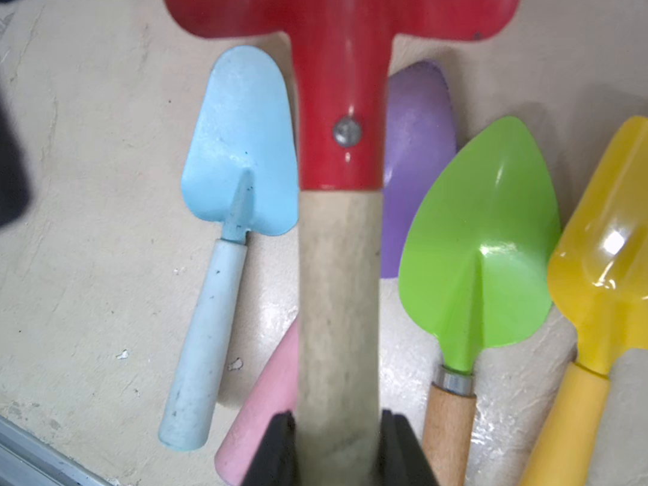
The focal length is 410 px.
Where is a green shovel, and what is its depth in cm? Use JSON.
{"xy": [487, 224], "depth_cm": 19.6}
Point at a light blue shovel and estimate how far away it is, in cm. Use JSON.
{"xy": [238, 179], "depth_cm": 23.3}
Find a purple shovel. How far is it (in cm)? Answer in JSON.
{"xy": [419, 127], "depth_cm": 19.7}
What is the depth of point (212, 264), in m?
0.223
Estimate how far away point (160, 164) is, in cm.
25.2
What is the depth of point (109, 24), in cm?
25.7
